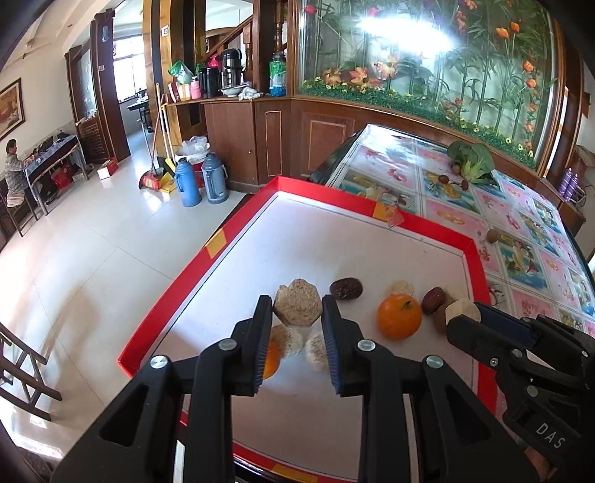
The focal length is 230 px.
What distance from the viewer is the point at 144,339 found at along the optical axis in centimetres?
13.2

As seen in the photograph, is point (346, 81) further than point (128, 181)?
No

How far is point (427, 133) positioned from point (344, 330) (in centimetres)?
138.8

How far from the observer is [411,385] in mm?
62

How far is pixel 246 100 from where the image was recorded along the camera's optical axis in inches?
45.65

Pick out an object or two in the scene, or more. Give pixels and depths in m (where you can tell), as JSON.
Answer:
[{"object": "tan hexagonal chunk", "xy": [297, 308], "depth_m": 0.110}, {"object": "half-hidden orange", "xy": [271, 358]}, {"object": "dark date", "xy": [345, 289], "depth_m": 0.174}, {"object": "red-rimmed tray", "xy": [372, 211], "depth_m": 0.253}]

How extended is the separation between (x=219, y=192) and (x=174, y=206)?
394 millimetres

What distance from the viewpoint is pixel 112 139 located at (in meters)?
2.128

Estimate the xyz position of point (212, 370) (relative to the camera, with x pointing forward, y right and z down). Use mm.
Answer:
(64, -27, 41)

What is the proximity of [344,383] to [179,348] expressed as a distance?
13.5 cm

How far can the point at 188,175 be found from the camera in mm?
1406

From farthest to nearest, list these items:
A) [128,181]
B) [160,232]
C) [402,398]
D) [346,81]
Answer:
[128,181] → [160,232] → [346,81] → [402,398]

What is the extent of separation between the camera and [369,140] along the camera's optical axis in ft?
1.663

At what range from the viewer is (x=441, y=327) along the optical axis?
0.152m

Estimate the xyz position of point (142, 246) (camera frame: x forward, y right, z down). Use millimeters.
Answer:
(1245, -985, 11)

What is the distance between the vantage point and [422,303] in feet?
0.567

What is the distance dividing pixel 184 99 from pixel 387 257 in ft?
5.981

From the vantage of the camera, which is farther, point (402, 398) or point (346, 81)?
point (346, 81)
